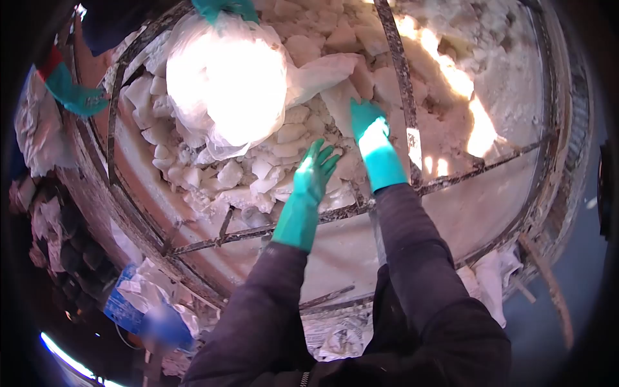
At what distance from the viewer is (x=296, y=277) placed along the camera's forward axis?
1.192 feet

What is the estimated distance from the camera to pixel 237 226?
2.801 ft

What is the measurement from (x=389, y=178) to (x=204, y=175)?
2.258 ft

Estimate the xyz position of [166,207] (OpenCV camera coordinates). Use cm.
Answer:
(-72.4, 8.1, 80.6)

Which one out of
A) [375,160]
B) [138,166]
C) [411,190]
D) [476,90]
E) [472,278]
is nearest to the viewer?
[411,190]

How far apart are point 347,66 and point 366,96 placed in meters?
0.181

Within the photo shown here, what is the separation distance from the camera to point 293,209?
1.374 ft

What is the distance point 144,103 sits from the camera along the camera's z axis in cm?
49.4

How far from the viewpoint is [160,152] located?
2.125 feet

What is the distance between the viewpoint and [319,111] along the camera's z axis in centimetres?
63.2

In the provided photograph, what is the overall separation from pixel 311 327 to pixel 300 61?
5.413ft

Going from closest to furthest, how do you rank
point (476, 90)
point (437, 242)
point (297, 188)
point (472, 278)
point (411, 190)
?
1. point (437, 242)
2. point (411, 190)
3. point (297, 188)
4. point (476, 90)
5. point (472, 278)

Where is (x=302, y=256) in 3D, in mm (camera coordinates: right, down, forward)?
(-16, 131, 389)

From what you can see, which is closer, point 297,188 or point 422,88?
point 297,188

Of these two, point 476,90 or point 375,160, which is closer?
point 375,160

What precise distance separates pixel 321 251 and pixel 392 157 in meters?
0.738

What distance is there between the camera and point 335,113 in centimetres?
55.5

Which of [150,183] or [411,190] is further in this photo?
[150,183]

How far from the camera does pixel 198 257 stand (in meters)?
1.056

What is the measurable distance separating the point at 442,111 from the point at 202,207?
1.109 m

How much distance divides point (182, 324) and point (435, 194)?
2143 mm

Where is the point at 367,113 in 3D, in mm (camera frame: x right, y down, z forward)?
(140, -192, 452)

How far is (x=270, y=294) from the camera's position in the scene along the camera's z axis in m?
0.293
